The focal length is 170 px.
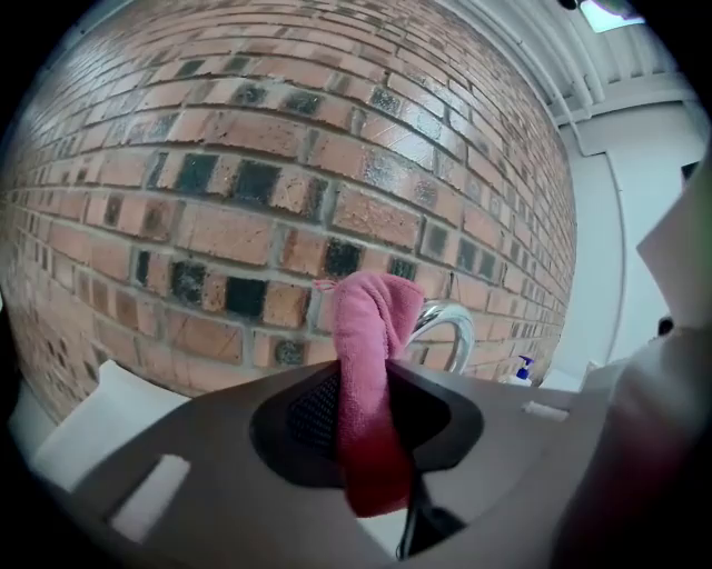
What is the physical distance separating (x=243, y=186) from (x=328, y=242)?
4.49 inches

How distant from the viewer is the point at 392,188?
0.194 m

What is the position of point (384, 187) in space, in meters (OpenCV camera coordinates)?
(0.033, -0.117, 0.191)

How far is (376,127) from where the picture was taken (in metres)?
0.174

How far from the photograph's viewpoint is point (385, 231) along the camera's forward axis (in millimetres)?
200

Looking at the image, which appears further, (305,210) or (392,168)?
(392,168)

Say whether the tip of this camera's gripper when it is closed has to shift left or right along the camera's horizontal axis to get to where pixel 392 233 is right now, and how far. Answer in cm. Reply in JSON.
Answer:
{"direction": "right", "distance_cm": 3.5}

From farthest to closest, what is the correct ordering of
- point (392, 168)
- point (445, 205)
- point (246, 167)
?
point (445, 205), point (392, 168), point (246, 167)

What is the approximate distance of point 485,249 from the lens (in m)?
0.263

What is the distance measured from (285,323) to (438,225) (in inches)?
9.56

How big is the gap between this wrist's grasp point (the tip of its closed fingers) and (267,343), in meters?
0.134

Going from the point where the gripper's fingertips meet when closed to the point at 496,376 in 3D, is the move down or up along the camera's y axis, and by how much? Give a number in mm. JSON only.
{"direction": "down", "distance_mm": 221}

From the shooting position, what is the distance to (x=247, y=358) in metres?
0.172

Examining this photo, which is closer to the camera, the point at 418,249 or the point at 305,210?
the point at 305,210

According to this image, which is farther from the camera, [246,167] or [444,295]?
[444,295]

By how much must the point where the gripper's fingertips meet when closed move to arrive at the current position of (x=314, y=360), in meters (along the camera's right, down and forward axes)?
(-0.063, 0.047, 0.087)

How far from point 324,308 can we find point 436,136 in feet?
1.013

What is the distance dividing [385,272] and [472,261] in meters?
0.170

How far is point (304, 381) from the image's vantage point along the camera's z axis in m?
0.068

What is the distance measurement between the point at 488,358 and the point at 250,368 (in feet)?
1.588

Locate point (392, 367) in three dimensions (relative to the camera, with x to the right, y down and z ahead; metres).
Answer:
(0.019, 0.048, 0.087)

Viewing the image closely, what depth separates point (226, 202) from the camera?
0.142 metres

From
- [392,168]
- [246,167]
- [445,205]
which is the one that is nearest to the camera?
[246,167]

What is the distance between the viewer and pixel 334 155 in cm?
16.7

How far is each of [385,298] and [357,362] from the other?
0.044 meters

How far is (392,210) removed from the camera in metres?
0.198

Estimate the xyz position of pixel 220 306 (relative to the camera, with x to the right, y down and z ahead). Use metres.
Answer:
(-0.152, 0.027, 0.155)
